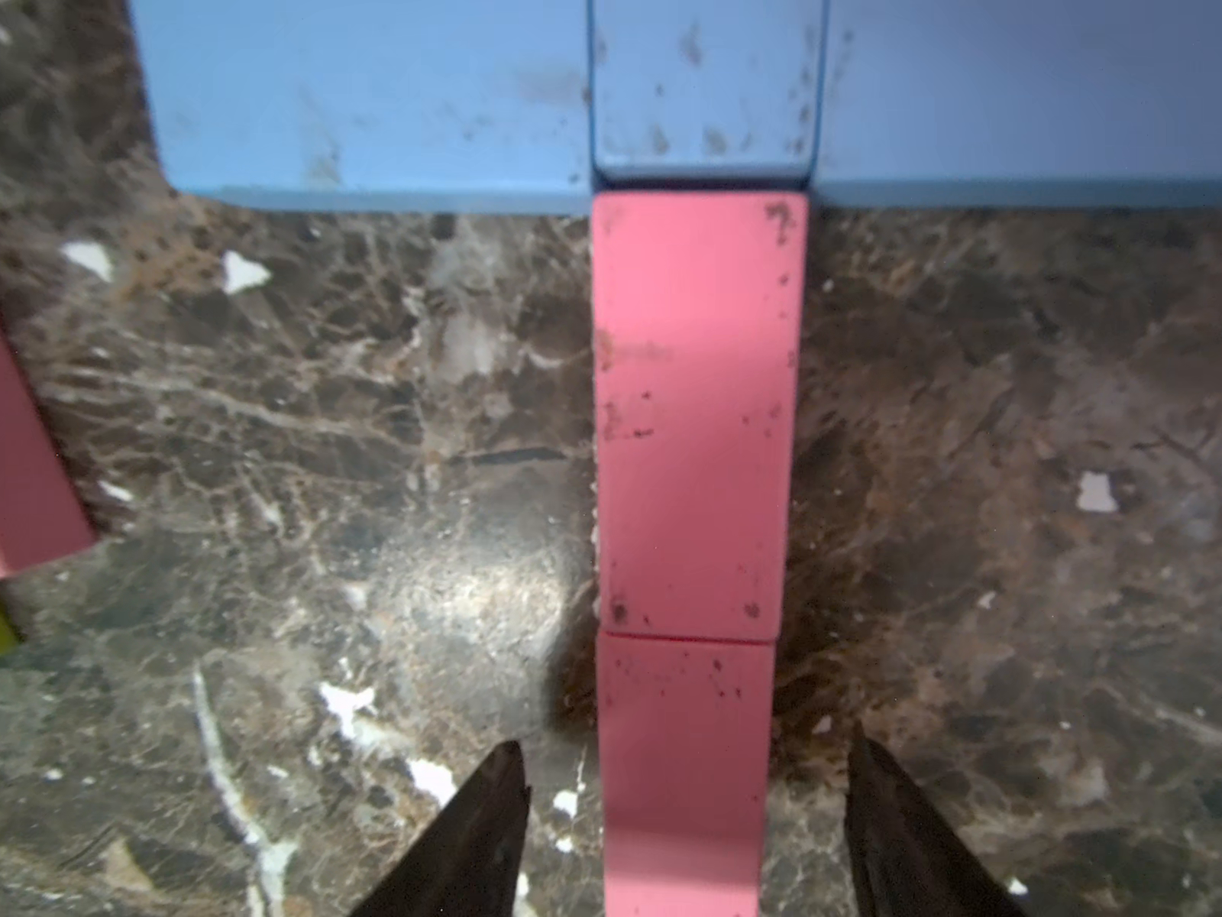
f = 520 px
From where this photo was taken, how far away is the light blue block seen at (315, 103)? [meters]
0.067
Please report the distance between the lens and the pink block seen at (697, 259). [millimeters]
68
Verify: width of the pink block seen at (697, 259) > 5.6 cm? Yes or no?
No.
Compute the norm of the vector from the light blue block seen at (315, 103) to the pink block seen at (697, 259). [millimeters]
54
